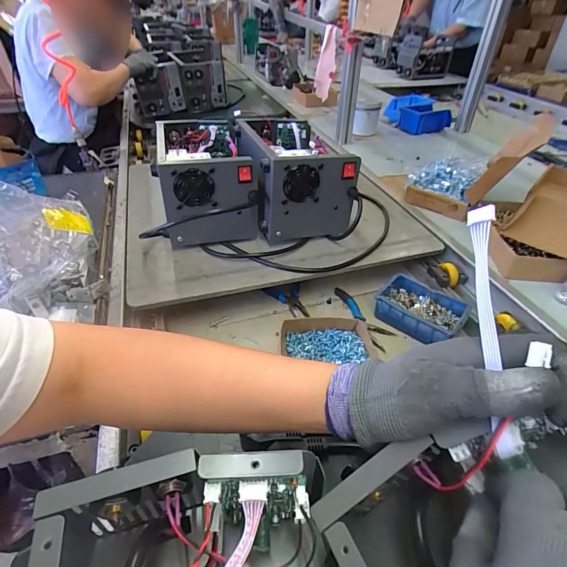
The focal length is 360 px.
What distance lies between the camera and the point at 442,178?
0.840 meters

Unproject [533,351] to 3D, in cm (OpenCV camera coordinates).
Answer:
(13.6, 3.7, 19.6)

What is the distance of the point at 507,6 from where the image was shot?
1.122m

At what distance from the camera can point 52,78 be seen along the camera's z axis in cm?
100.9

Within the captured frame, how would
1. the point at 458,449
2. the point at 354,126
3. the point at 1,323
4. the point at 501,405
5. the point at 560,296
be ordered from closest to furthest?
the point at 501,405, the point at 458,449, the point at 1,323, the point at 560,296, the point at 354,126

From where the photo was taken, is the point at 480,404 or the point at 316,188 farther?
the point at 316,188

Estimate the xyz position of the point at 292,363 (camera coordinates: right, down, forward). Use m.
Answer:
(0.007, 0.060, 0.267)

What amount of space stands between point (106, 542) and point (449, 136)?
1432 millimetres

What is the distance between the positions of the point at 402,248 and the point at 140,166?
0.721 meters

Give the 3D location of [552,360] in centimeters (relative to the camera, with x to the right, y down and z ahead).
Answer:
(14.5, 4.2, 19.4)

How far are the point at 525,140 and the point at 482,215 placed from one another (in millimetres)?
751

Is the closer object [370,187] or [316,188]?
[316,188]

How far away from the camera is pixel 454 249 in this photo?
715 mm

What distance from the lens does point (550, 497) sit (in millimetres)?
173

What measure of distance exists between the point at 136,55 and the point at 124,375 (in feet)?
4.022

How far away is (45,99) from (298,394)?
128.1cm

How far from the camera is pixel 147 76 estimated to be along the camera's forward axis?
3.814 ft

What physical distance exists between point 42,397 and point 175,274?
1.263ft

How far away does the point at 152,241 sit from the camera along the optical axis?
2.281ft

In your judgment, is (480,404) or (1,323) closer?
(480,404)

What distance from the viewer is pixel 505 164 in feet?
2.255

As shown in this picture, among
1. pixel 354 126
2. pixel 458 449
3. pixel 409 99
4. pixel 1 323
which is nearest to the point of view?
pixel 458 449

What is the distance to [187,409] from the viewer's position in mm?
262
